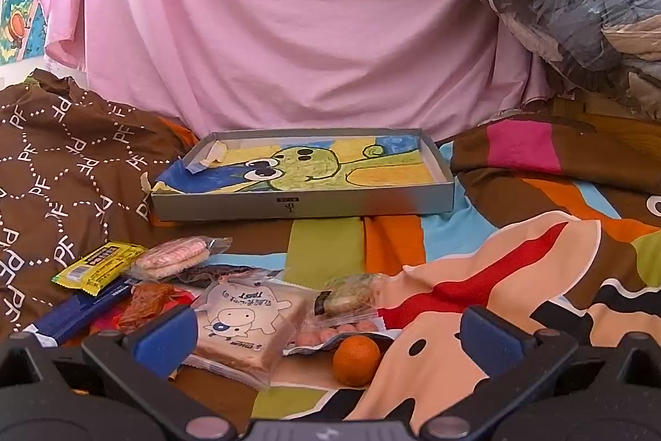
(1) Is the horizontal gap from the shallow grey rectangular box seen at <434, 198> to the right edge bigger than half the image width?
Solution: No.
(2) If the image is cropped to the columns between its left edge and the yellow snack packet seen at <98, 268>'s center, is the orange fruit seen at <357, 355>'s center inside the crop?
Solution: No.
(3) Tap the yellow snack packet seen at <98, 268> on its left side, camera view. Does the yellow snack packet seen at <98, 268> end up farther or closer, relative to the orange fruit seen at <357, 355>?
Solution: Closer.
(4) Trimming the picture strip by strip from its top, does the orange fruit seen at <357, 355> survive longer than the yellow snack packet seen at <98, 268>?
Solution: Yes.
